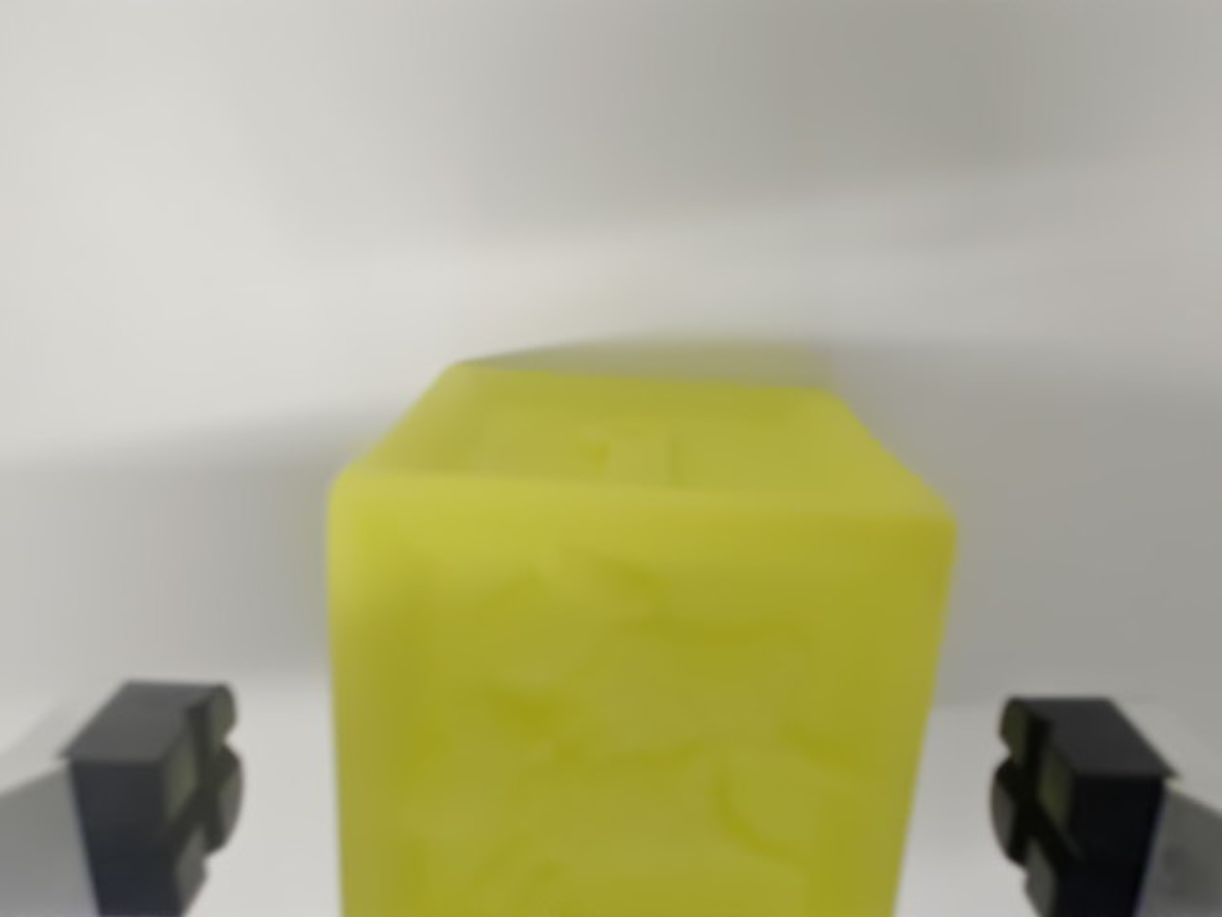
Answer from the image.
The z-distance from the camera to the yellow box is 8.8 centimeters.
